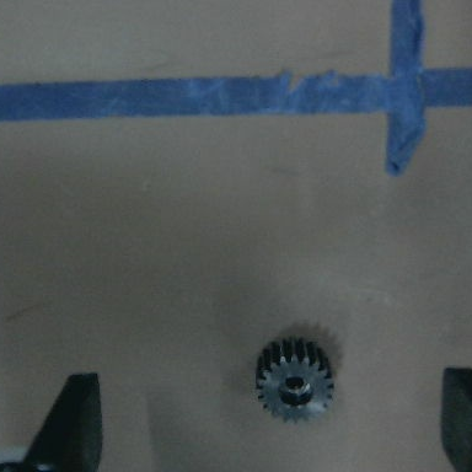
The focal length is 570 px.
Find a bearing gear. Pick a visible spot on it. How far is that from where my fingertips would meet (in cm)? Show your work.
Where the fingertips would meet: pixel (267, 383), depth ≈ 16.0 cm
Bearing gear: pixel (295, 385), depth ≈ 16.5 cm
Ahead = object depth - fingertip depth = 16.5 - 16.0 = 0.5 cm
Right of the fingertips ≈ 0.8 cm
Down from the fingertips ≈ 0.2 cm
Total distance = sqrt(ahead^2 + right^2 + down^2) = sqrt(0.5^2 + 0.8^2 + 0.2^2) = 1.0 cm
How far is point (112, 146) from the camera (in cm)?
15.5
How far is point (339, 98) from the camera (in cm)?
14.9
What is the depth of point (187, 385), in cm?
17.2
